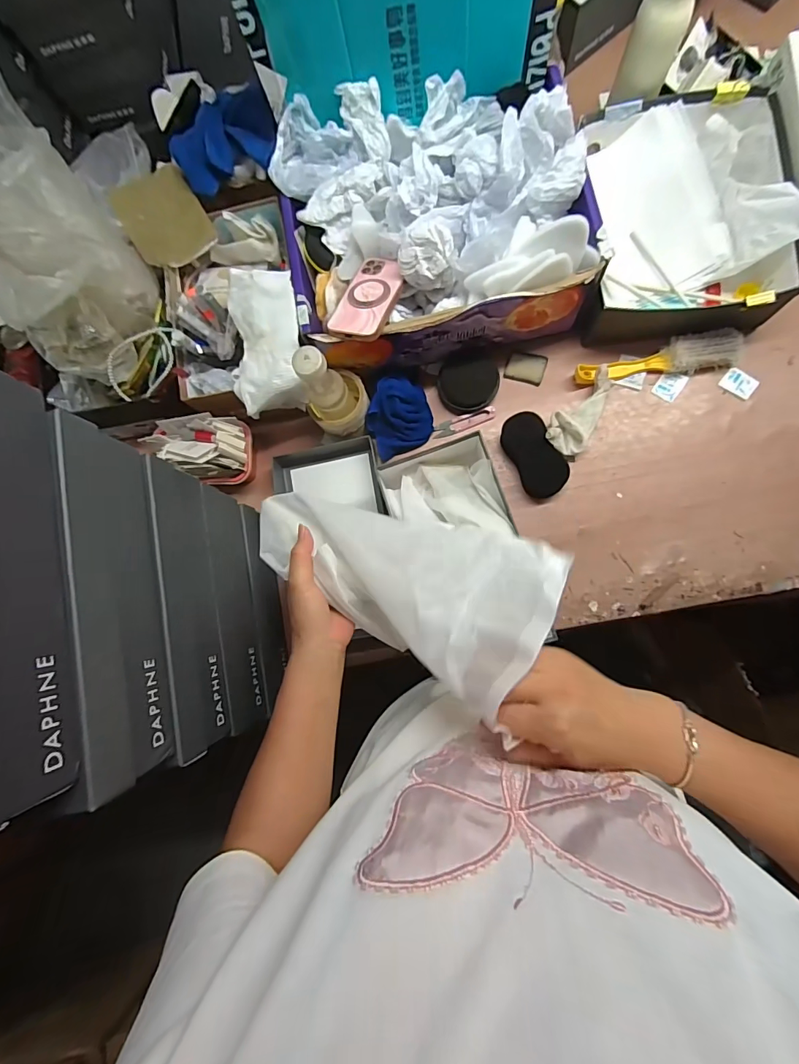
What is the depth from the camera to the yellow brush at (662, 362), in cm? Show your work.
Edges: (573, 375), (742, 346)
Real size parallel to the image plane ≈ 25.2 cm
Size in the image = √((742 − 573)² + (375 − 346)²) = 171 px
Focal length ≈ 430 px
Depth = focal length × real size ÷ size in the image = 430 × 25.2 ÷ 171 = 63.4 cm
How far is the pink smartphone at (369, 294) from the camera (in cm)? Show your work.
Edges: (392, 260), (348, 337)
Real size parallel to the image plane ≈ 11.9 cm
Size in the image = √((392 − 348)² + (337 − 260)²) = 89 px
Depth = focal length × real size ÷ size in the image = 430 × 11.9 ÷ 89 = 57.5 cm
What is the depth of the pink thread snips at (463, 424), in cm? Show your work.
Edges: (433, 434), (495, 413)
Real size parallel to the image plane ≈ 10.4 cm
Size in the image = √((495 − 433)² + (434 − 413)²) = 65 px
Depth = focal length × real size ÷ size in the image = 430 × 10.4 ÷ 65 = 68.8 cm
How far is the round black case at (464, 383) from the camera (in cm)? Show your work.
Edges: (436, 383), (500, 383)
Real size parallel to the image plane ≈ 9.9 cm
Size in the image = 500 − 436 = 64 px
Depth = focal length × real size ÷ size in the image = 430 × 9.9 ÷ 64 = 66.5 cm
